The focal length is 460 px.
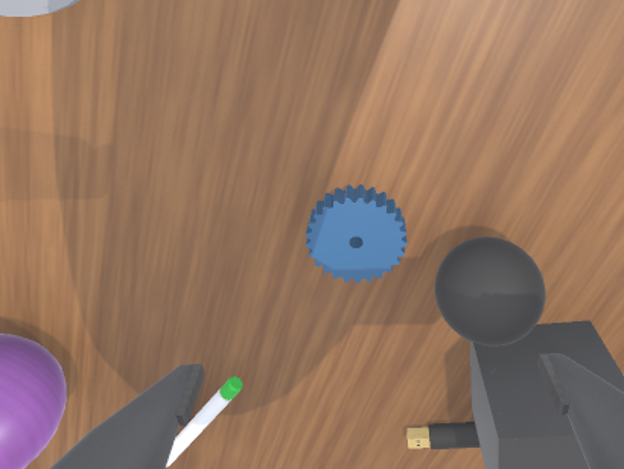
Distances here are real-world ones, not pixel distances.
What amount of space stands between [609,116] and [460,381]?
0.492 ft

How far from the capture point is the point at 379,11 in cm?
14.9

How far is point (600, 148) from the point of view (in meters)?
0.165

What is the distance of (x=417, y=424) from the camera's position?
0.860ft

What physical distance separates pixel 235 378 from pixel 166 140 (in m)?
0.132

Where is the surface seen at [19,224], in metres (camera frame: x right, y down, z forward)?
(-0.129, -0.006, 0.217)

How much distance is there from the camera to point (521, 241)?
0.192 meters

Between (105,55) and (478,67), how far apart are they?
0.450 feet

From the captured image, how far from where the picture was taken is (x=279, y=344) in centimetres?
24.0

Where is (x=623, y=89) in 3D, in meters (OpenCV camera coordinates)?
(0.114, -0.053, 0.152)

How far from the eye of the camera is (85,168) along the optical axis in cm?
19.7

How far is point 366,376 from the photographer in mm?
246

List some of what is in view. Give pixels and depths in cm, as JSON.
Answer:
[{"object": "plug", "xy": [443, 436], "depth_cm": 25.1}, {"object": "pen", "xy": [204, 416], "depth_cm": 26.3}, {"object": "ball", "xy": [490, 291], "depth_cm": 16.1}, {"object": "cube", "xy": [533, 427], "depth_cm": 17.5}, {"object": "gear", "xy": [361, 221], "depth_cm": 18.2}]

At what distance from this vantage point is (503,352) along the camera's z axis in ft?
0.676
